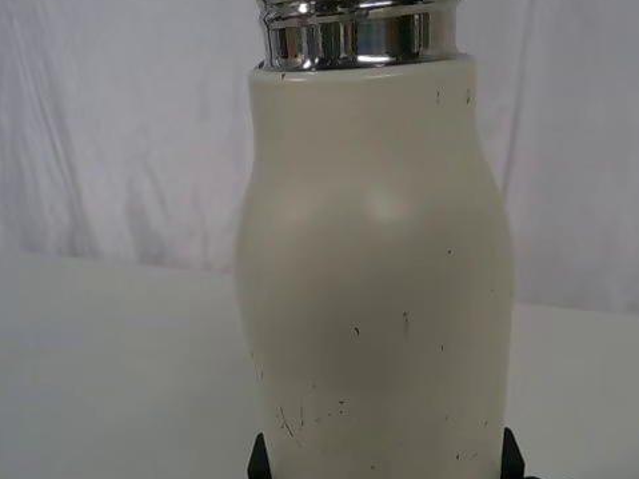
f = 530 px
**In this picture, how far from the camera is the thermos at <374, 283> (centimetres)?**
approximately 10.5 cm

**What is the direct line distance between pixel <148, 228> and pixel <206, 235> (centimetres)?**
approximately 8.2 cm

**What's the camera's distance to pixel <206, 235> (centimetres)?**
approximately 61.3 cm

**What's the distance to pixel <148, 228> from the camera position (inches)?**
approximately 25.5 in

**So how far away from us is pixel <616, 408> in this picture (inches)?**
approximately 11.5 in

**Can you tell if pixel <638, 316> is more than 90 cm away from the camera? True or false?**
false

